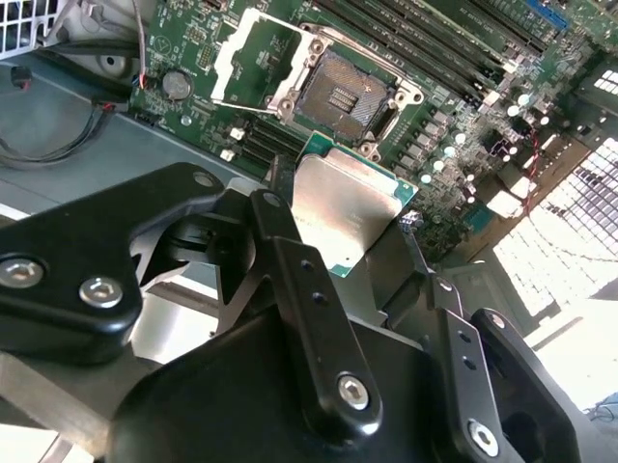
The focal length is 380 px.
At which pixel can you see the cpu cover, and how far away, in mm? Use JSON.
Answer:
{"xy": [229, 52], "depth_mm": 223}

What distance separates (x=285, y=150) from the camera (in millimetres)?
309

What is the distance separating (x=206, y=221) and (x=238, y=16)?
0.701 feet

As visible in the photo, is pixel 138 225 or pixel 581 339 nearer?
pixel 138 225

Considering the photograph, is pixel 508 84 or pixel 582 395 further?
pixel 582 395

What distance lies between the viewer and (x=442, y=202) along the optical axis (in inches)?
13.08

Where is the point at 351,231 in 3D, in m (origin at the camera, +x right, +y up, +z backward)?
(0.018, -0.001, -0.153)

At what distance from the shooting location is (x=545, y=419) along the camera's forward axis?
89 mm

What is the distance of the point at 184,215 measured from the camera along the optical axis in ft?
0.310

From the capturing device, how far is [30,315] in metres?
0.054

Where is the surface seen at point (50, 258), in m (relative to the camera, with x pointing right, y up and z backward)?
(-0.042, -0.005, -0.062)

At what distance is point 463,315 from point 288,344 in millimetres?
67

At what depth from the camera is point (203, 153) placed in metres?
0.313

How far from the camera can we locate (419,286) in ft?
0.412

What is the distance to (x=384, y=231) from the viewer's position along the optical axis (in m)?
0.153

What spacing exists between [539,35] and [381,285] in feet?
0.753

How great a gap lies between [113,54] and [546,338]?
1.169ft

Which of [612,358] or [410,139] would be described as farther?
[612,358]
